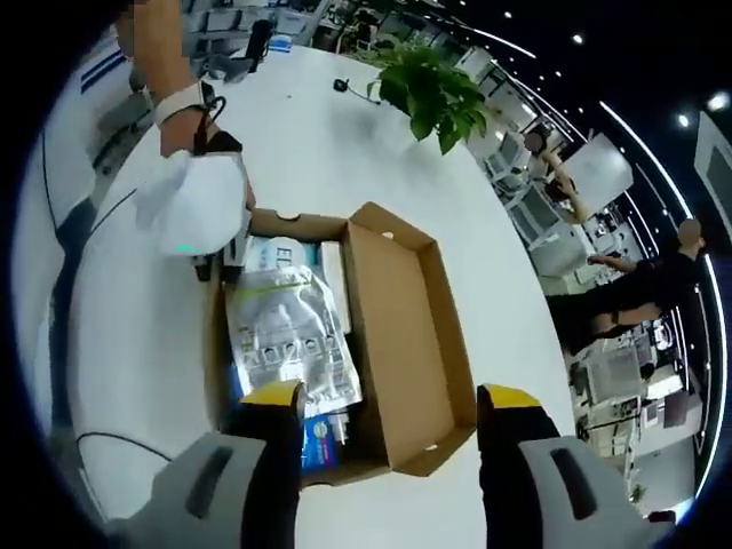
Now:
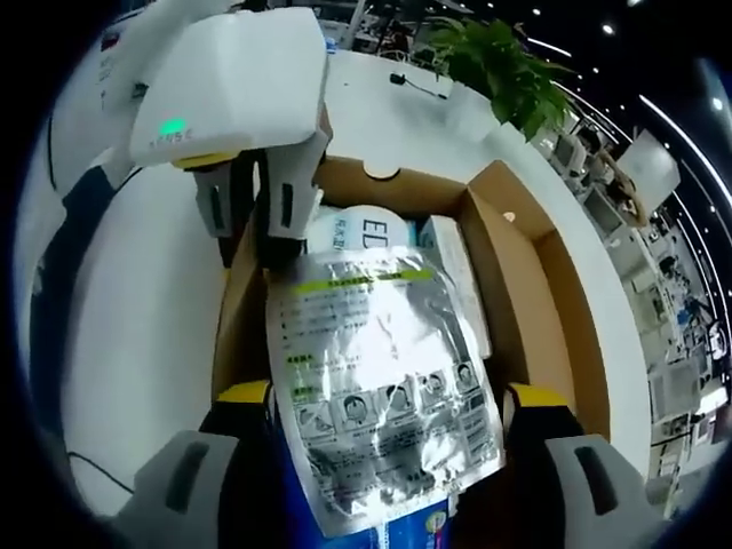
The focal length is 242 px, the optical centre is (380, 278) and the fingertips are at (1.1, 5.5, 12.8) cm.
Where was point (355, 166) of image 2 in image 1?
[271, 214]
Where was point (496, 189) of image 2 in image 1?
[372, 219]
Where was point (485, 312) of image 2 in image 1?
[349, 305]
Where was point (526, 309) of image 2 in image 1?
[377, 304]
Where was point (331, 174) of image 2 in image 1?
[258, 219]
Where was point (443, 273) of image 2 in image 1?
[322, 282]
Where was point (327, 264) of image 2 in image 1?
[256, 279]
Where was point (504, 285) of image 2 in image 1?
[358, 289]
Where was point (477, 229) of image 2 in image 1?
[349, 251]
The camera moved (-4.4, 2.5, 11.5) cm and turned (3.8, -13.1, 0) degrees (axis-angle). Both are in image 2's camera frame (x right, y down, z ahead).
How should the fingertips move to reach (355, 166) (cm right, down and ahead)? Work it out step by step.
Match in image 1: (271, 214)
Lens distortion: small
With the camera's turn undone = (271, 214) rotated by (-3.8, 13.1, 0) degrees = (333, 235)
Disparity in y = 235 - 166 = 69 px
Pixels from centre = 235 - 278 = -43 px
Depth = (focal length * move down - pixels from centre * move ahead) / disparity = (242 * 2.5 - (-43) * 11.5) / 69 = (605 - (-494.5)) / 69 = 1099.5 / 69 = 15.9 cm
Right of the camera ~ -1.8 cm
Down from the camera ~ -8.0 cm
Offset = (right, down, depth) - fingertips = (-1.8, -8.0, 15.9) - (1.1, 5.5, 12.8) = (-2.9, -13.5, 3.1) cm
If I closed now, would that point be between the fingertips? no
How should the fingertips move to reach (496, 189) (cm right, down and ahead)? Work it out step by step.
Match in image 1: (372, 219)
Lens distortion: too large to triangulate
Estimated depth ~ 18.8 cm
Right of the camera ~ 10.4 cm
Down from the camera ~ -8.0 cm
Offset = (right, down, depth) - fingertips = (10.4, -8.0, 18.8) - (1.1, 5.5, 12.8) = (9.3, -13.5, 6.0) cm
If I closed now, would that point be between the fingertips? no
